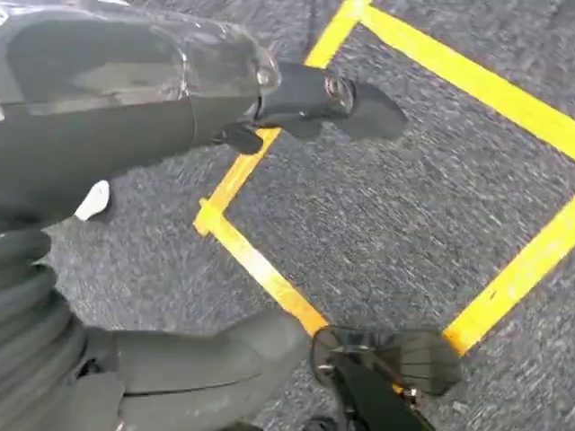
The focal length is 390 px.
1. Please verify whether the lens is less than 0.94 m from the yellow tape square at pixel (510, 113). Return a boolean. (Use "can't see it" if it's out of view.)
true
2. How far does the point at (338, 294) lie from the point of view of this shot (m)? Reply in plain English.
In this image, the depth of the point at (338, 294) is roughly 0.628 m.
